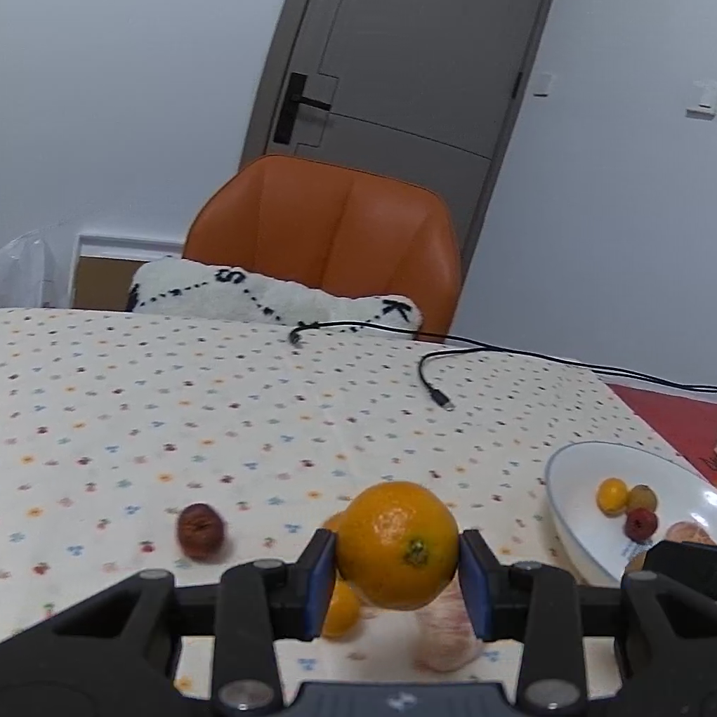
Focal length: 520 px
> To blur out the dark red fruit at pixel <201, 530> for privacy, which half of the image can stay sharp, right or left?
Right.
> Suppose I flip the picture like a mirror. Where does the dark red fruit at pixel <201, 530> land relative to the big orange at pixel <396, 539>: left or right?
Right.
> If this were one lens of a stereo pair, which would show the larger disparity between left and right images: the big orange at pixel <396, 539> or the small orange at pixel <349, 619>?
The big orange.
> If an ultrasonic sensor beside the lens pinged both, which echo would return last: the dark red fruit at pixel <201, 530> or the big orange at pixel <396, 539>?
The dark red fruit.
